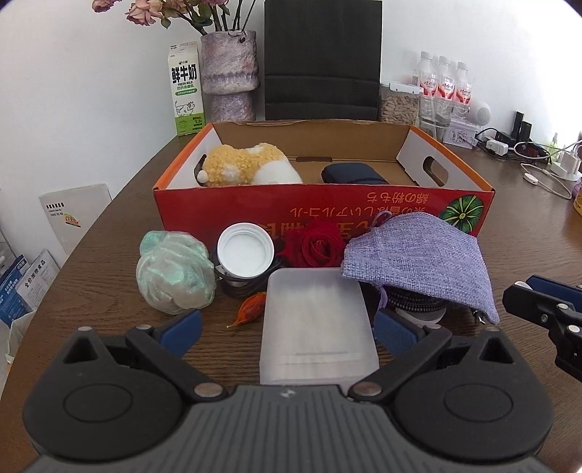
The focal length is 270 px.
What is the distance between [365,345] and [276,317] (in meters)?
0.054

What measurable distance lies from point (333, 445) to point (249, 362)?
0.463 feet

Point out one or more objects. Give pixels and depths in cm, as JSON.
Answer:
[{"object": "red cardboard box", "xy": [320, 215], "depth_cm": 22.9}, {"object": "white lid", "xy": [246, 251], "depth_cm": 19.7}, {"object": "yellow-white plush toy", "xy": [247, 167], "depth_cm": 29.9}, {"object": "purple burlap pouch", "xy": [418, 258], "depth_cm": 17.3}, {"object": "dark pouch", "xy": [353, 173], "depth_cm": 32.1}, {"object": "milk carton", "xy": [186, 91], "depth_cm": 53.4}]

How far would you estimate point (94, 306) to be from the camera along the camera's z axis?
201mm

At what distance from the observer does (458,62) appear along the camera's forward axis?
1.697ft

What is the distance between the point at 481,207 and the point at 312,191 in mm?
181

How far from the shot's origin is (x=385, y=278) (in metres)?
0.158

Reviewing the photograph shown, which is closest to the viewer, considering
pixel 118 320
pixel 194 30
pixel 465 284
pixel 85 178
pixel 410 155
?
pixel 465 284

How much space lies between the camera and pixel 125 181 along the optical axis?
774mm

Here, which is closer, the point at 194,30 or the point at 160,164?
the point at 160,164

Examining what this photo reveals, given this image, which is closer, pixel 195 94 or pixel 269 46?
pixel 269 46

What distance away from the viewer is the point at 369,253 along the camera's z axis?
18.2cm

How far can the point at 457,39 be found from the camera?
0.484 meters

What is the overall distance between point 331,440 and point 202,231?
0.218 metres

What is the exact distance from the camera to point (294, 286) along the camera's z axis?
0.172 meters

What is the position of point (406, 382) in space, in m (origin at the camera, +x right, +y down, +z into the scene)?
(0.032, 0.038, 0.063)

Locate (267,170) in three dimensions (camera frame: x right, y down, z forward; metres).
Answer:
(-0.023, -0.080, 0.289)

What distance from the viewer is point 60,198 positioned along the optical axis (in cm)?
79.0
